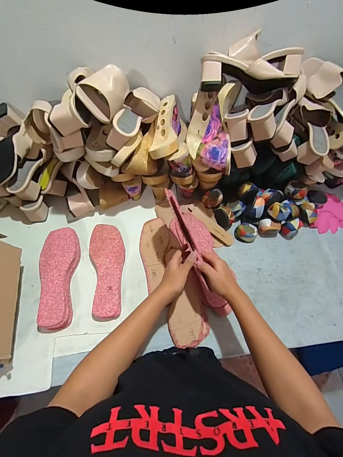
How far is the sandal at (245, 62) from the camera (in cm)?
54.8
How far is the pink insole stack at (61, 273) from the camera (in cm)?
56.3
